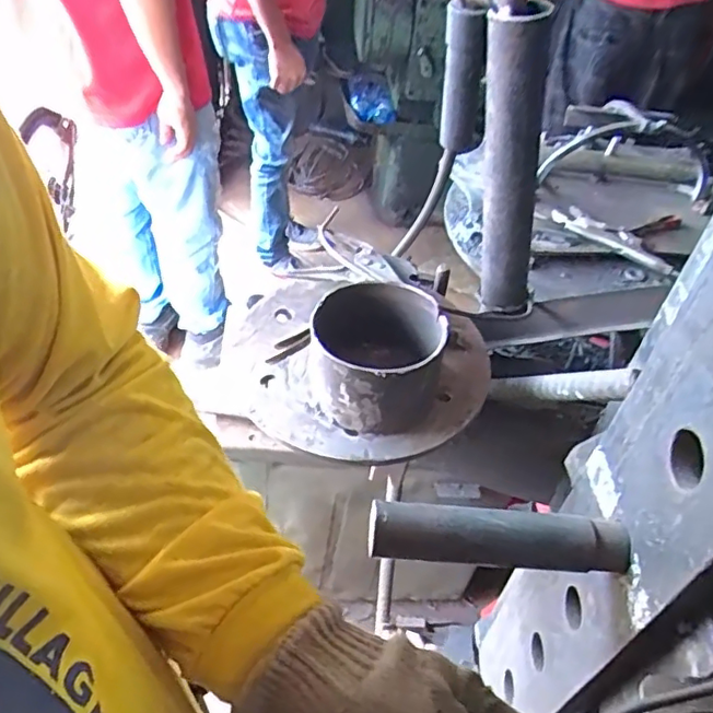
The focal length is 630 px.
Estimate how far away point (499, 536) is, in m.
0.379
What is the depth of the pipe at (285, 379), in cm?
57.0
